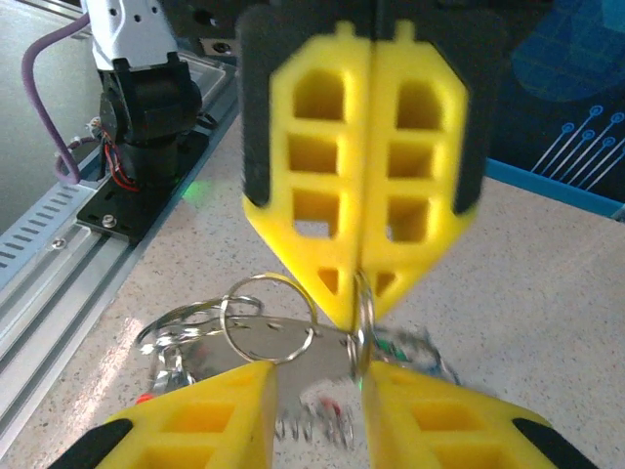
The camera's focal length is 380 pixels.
Which has the larger distance to the camera, the point at (0, 364) or the point at (215, 277)?
point at (215, 277)
Which has the larger distance to the camera, the point at (210, 425) or the point at (224, 238)?
point at (224, 238)
Which has the larger distance to the camera, the point at (608, 104) or the point at (141, 204)?
point at (608, 104)
